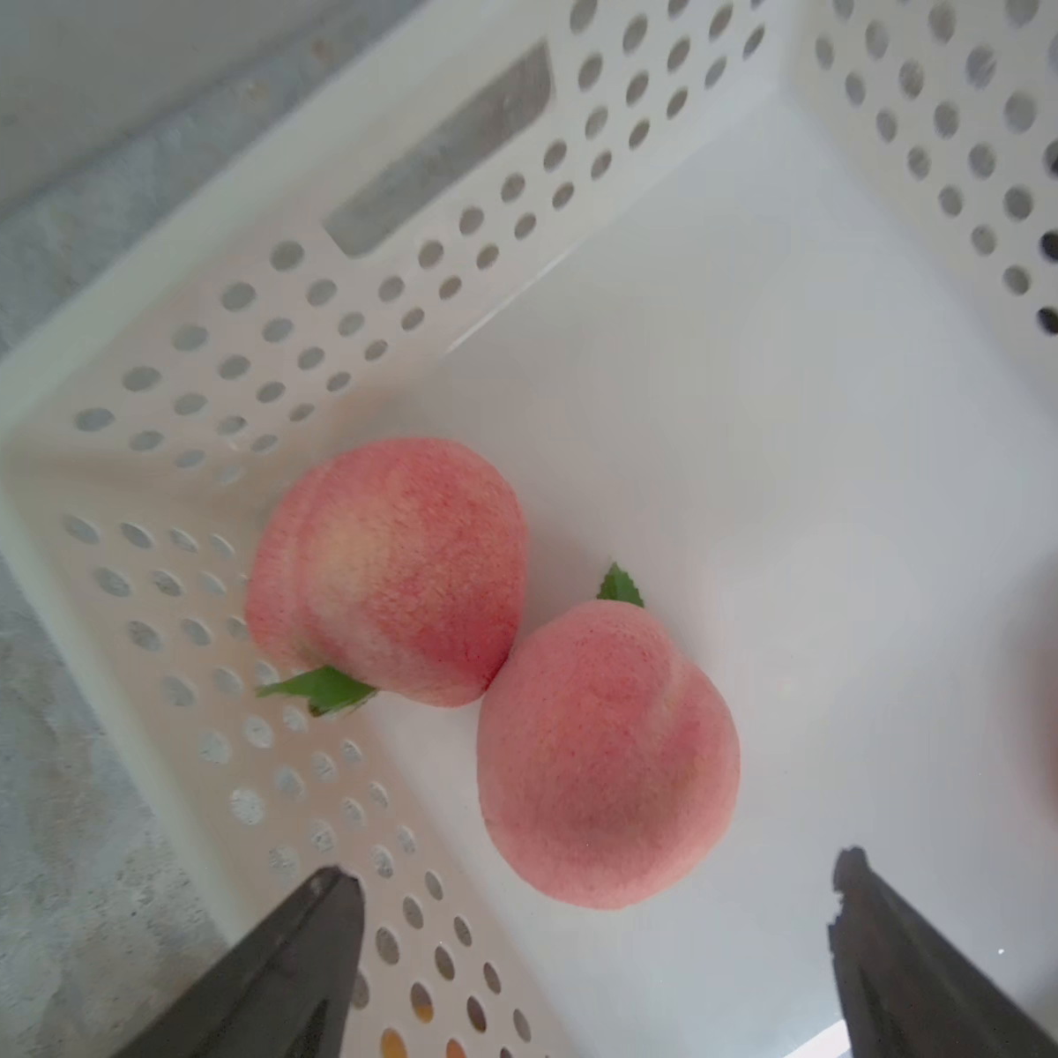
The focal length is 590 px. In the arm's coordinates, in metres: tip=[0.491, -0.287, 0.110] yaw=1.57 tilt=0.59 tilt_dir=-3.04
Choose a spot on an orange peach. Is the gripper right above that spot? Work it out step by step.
Orange peach: at (607, 721)
Going straight down, the gripper lands at: (610, 828)
Offset right in the image ≈ -0.001 m
Offset up in the image ≈ 0.019 m
Image right, in the arm's axes = (cos(yaw), sin(yaw)) = (cos(1.57), sin(1.57)) = (0.001, 1.000)
Image up, in the arm's axes = (-sin(yaw), cos(yaw)) = (-1.000, 0.001)
Move = offset right × image right + offset up × image up = -0.001 × (0.001, 1.000) + 0.019 × (-1.000, 0.001) = (-0.019, -0.001) m
New position = tip + move = (0.491, -0.287) + (-0.019, -0.001) = (0.472, -0.288) m
Length of the move = √((-0.019)² + (-0.001)²) = 0.019 m
Lined up (within 0.02 m)? 0.019 < 0.02, so yes
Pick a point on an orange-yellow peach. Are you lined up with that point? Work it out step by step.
Orange-yellow peach: at (389, 570)
Going straight down, the gripper lands at: (610, 828)
Offset right in the image ≈ -0.048 m
Offset up in the image ≈ 0.049 m
Image right, in the arm's axes = (cos(yaw), sin(yaw)) = (cos(1.57), sin(1.57)) = (0.001, 1.000)
Image up, in the arm's axes = (-sin(yaw), cos(yaw)) = (-1.000, 0.001)
Move = offset right × image right + offset up × image up = -0.048 × (0.001, 1.000) + 0.049 × (-1.000, 0.001) = (-0.049, -0.048) m
New position = tip + move = (0.491, -0.287) + (-0.049, -0.048) = (0.442, -0.335) m
Length of the move = √((-0.049)² + (-0.048)²) = 0.069 m
Lined up (within 0.02 m)? 0.069 ≥ 0.02, so no
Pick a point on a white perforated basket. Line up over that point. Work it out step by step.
White perforated basket: at (930, 324)
Going straight down, the gripper lands at: (610, 828)
Offset right in the image ≈ 0.096 m
Offset up in the image ≈ 0.124 m
Image right, in the arm's axes = (cos(yaw), sin(yaw)) = (cos(1.57), sin(1.57)) = (0.001, 1.000)
Image up, in the arm's axes = (-sin(yaw), cos(yaw)) = (-1.000, 0.001)
Move = offset right × image right + offset up × image up = 0.096 × (0.001, 1.000) + 0.124 × (-1.000, 0.001) = (-0.124, 0.096) m
New position = tip + move = (0.491, -0.287) + (-0.124, 0.096) = (0.367, -0.191) m
Length of the move = √((-0.124)² + 0.096²) = 0.157 m
Already lined up (within 0.02 m)? 0.157 ≥ 0.02, so no
